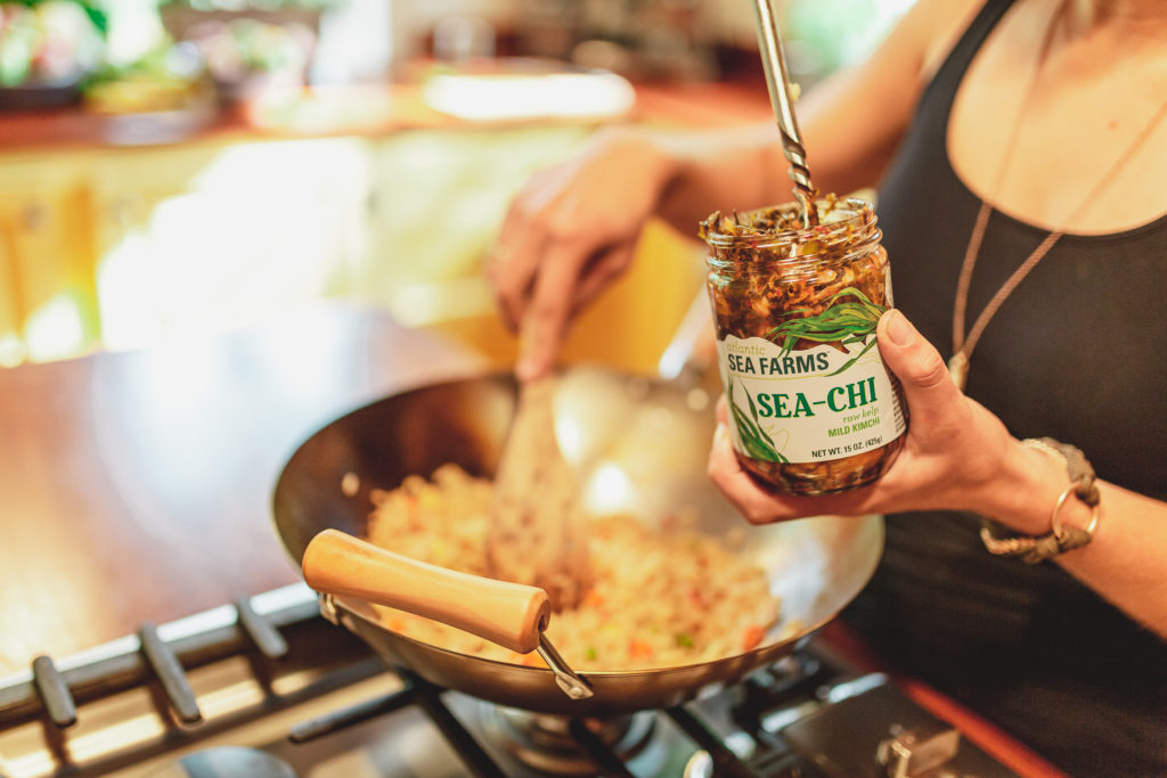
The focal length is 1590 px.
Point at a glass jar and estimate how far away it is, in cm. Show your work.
Location: (805, 345)
Opposite edges: (783, 205), (827, 492)
Size in the image = sqrt((827 - 783)^2 + (492 - 205)^2) = 290 px
True size: about 12.5 cm
Distance from the camera = focal length * true size / size in the image = 1590 * 12.5 / 290 = 68.5 cm
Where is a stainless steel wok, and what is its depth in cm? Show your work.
Location: (615, 475)
Opposite edges: (288, 466), (872, 573)
Size in the image = sqrt((872 - 288)^2 + (573 - 466)^2) = 594 px
True size: about 36.6 cm
Distance from the camera = focal length * true size / size in the image = 1590 * 36.6 / 594 = 98.0 cm
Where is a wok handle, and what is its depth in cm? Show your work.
Location: (429, 590)
Opposite edges: (304, 553), (545, 625)
Size in the image = sqrt((545 - 304)^2 + (625 - 553)^2) = 252 px
True size: about 11.0 cm
Distance from the camera = focal length * true size / size in the image = 1590 * 11.0 / 252 = 69.4 cm
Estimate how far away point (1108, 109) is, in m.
0.877
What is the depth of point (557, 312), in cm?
96.7
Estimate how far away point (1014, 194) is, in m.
0.899
